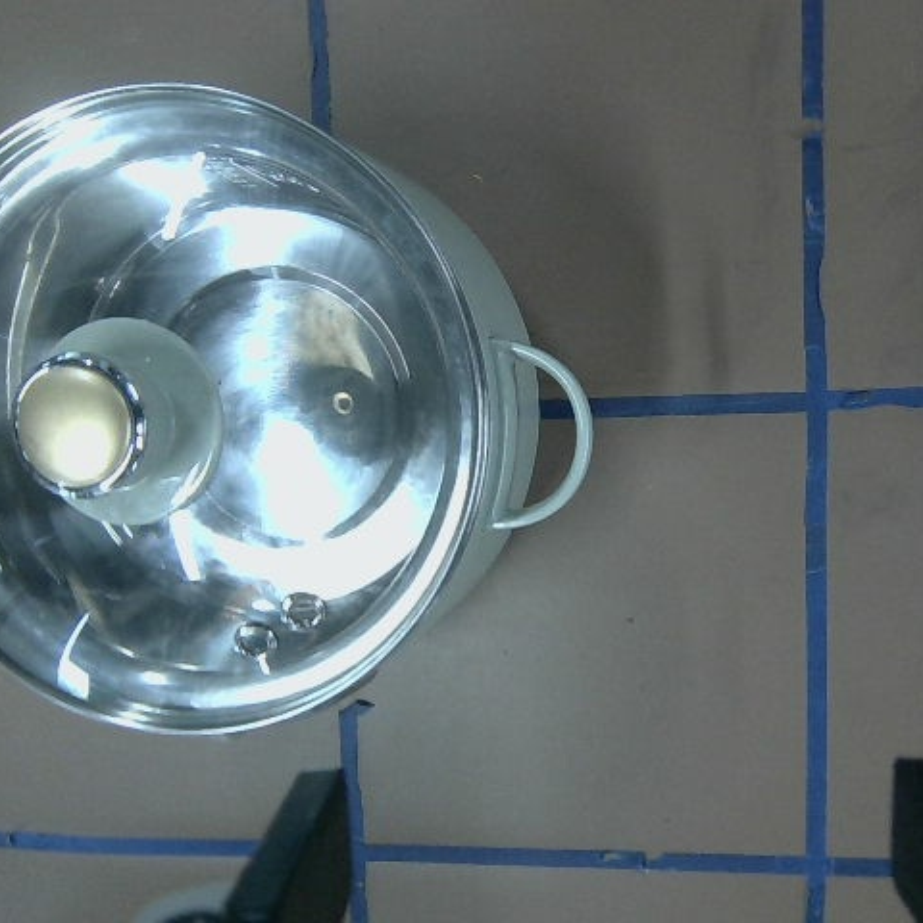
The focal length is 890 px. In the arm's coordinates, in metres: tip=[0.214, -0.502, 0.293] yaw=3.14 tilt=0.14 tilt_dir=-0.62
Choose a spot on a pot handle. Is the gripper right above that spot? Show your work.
Pot handle: at (533, 514)
Where the gripper would land: (640, 555)
Gap right in the image ≈ -0.037 m
Gap up in the image ≈ 0.034 m
Image right, in the arm's axes = (cos(yaw), sin(yaw)) = (cos(3.14), sin(3.14)) = (-1.000, 0.002)
Image up, in the arm's axes = (-sin(yaw), cos(yaw)) = (-0.002, -1.000)
Move = gap right × image right + gap up × image up = -0.037 × (-1.000, 0.002) + 0.034 × (-0.002, -1.000) = (0.037, -0.034) m
Goal = tip + move = (0.214, -0.502) + (0.037, -0.034) = (0.251, -0.536) m
Distance to move = √(0.037² + (-0.034)²) = 0.050 m
Lined up (within 0.02 m)? 0.050 ≥ 0.02, so no
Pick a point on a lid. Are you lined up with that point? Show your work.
Lid: at (187, 210)
Where the gripper would land: (640, 555)
Gap right in the image ≈ -0.198 m
Gap up in the image ≈ 0.169 m
Image right, in the arm's axes = (cos(yaw), sin(yaw)) = (cos(3.14), sin(3.14)) = (-1.000, 0.002)
Image up, in the arm's axes = (-sin(yaw), cos(yaw)) = (-0.002, -1.000)
Move = gap right × image right + gap up × image up = -0.198 × (-1.000, 0.002) + 0.169 × (-0.002, -1.000) = (0.198, -0.169) m
Goal = tip + move = (0.214, -0.502) + (0.198, -0.169) = (0.412, -0.671) m
Distance to move = √(0.198² + (-0.169)²) = 0.260 m
Lined up (within 0.02 m)? 0.260 ≥ 0.02, so no
